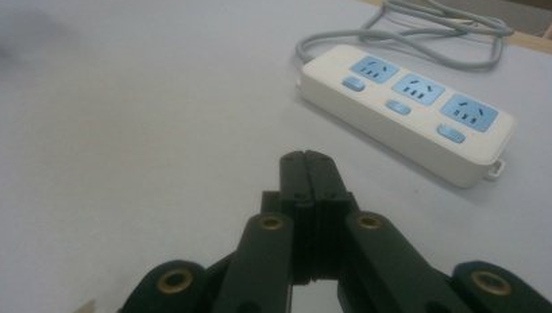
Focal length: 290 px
Is the spot at pixel x=223, y=64 at less than 20 cm from the camera? Reply YES or NO. -> NO
How far apart, point to point, are the spot at pixel x=398, y=208 and the spot at pixel x=377, y=111? Use cm. -> 7.5 cm
Estimate the camera's range to the spot at pixel x=458, y=254. Use cm. -> 18.0 cm
what depth is the spot at pixel x=162, y=69 at
Use cm. -> 31.2 cm
Determine the additional camera distance of the spot at pixel x=356, y=76 over the spot at pixel x=398, y=208. Use cm. -> 5.2 cm
is the spot at pixel x=253, y=55 more distant from the lens than the spot at pixel x=377, y=111
Reply YES or NO. -> YES
Judging from the image, how far is the spot at pixel x=356, y=76 from the spot at pixel x=458, y=254? Use cm. -> 15.5 cm
I need the actual distance from the spot at pixel x=253, y=55 to the spot at pixel x=223, y=64, not the on-screen one. Use cm. -> 3.6 cm
